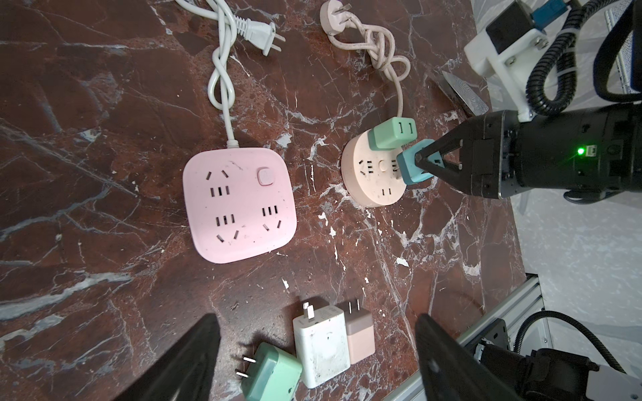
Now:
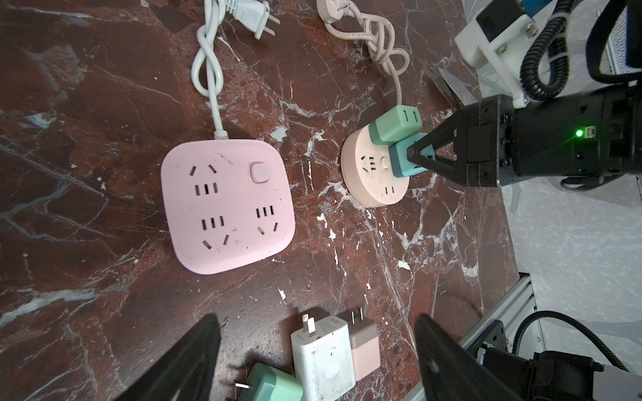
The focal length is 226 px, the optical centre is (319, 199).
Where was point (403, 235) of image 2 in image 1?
[402, 233]
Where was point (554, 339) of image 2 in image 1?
[562, 341]
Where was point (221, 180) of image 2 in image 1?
[232, 183]
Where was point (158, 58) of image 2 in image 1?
[180, 78]
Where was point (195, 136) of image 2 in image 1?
[210, 144]
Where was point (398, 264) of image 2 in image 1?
[397, 260]
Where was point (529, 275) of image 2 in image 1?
[537, 276]
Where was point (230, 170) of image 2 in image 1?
[240, 174]
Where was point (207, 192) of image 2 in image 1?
[220, 194]
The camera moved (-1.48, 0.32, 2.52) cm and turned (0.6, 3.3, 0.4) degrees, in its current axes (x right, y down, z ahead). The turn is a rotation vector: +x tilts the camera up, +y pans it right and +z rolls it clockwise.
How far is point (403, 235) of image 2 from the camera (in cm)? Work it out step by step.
Match in image 1: (402, 233)
Lens distortion: small
With the camera's turn undone = (402, 233) rotated by (-0.6, -3.3, -0.4) degrees = (388, 234)
Disparity in x = 388 - 403 = -15 px
Pixels from centre = 388 - 319 = 69 px
Depth = (focal length * move right - pixels from centre * move ahead) / disparity = (226 * (-1.48) - 69 * 2.52) / (-15) = (-334.48 - 173.88) / (-15) = -508.36 / (-15) = 33.9 cm
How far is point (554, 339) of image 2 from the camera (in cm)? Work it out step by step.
Match in image 1: (562, 341)
Lens distortion: small, but non-square pixels can throw off triangulation
Estimated depth: about 55.3 cm
